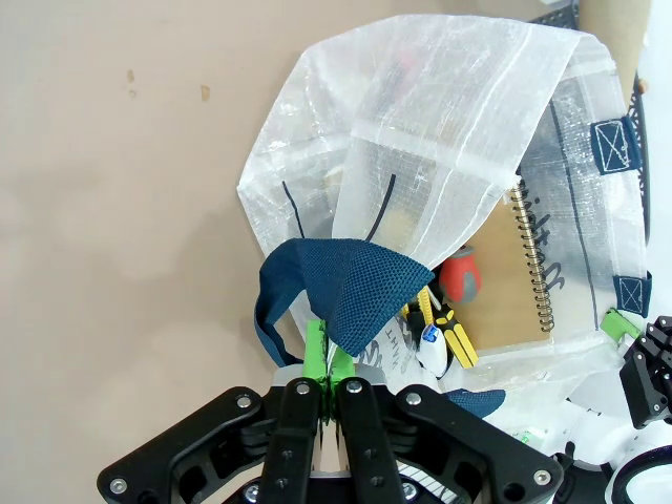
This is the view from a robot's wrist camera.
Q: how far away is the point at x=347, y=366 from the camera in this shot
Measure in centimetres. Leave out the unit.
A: 12.8
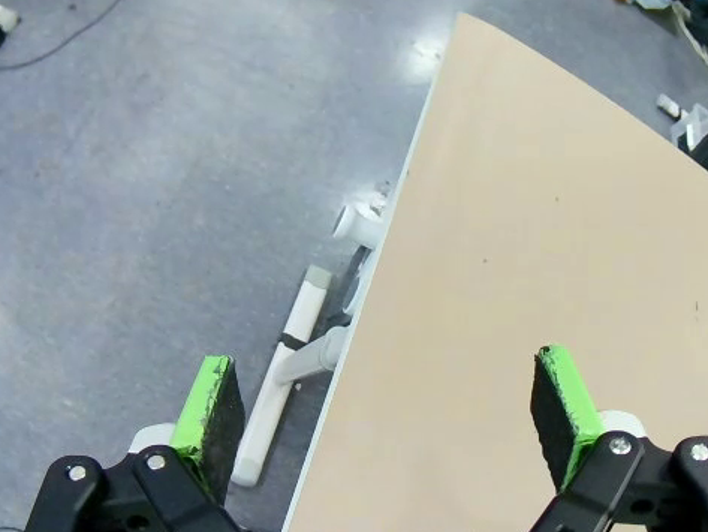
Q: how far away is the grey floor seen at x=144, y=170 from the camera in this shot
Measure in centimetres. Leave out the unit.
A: 123.4
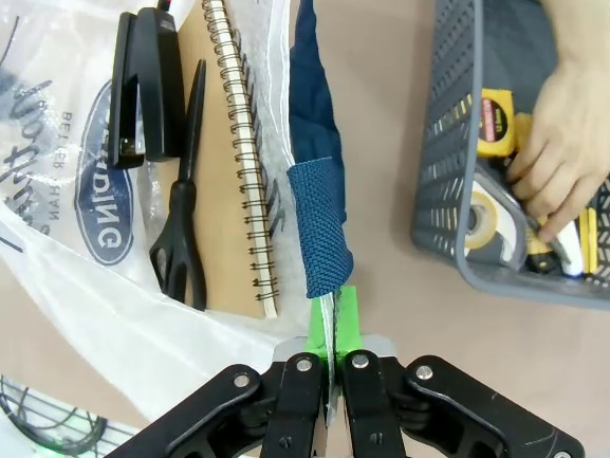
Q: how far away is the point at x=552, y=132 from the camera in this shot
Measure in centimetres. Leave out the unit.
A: 24.4
